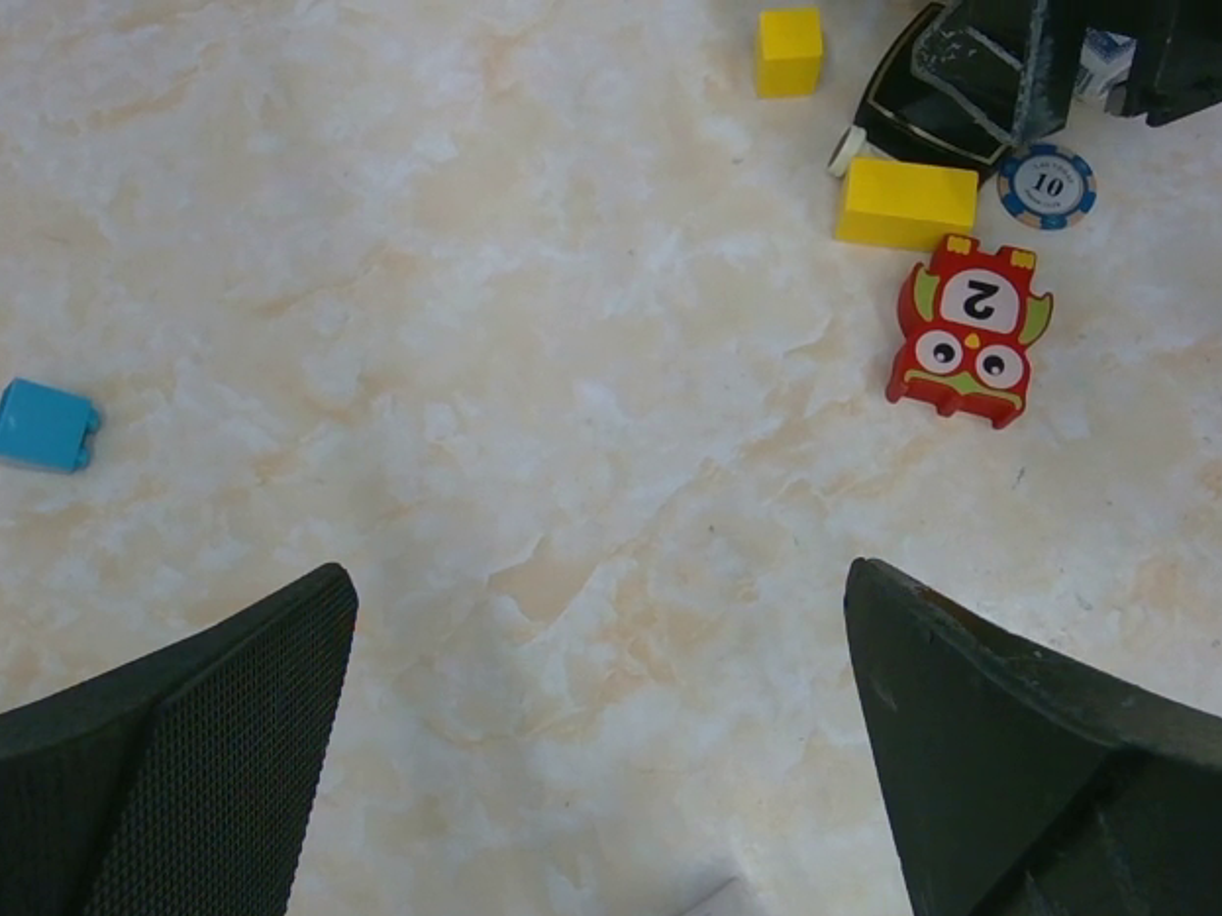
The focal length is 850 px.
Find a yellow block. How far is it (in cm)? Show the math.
Location: (911, 201)
Edges: (842, 198), (976, 215)
Apparent span = sqrt((976 - 842)**2 + (215 - 198)**2) = 135 px
Physical span ~ 5.3 cm
Depth = focal length * physical span / apparent span = 850 * 5.3 / 135 = 33.4 cm
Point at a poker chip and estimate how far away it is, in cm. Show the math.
Location: (1050, 187)
Edges: (997, 186), (1095, 186)
Apparent span = 1095 - 997 = 98 px
Physical span ~ 4.1 cm
Depth = focal length * physical span / apparent span = 850 * 4.1 / 98 = 35.6 cm
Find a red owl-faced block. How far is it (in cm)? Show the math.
Location: (973, 318)
Edges: (948, 414), (988, 254)
Apparent span = sqrt((988 - 948)**2 + (414 - 254)**2) = 165 px
Physical span ~ 6.6 cm
Depth = focal length * physical span / apparent span = 850 * 6.6 / 165 = 34.0 cm
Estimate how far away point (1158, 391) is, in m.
0.333
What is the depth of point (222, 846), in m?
0.097
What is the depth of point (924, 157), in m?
0.353
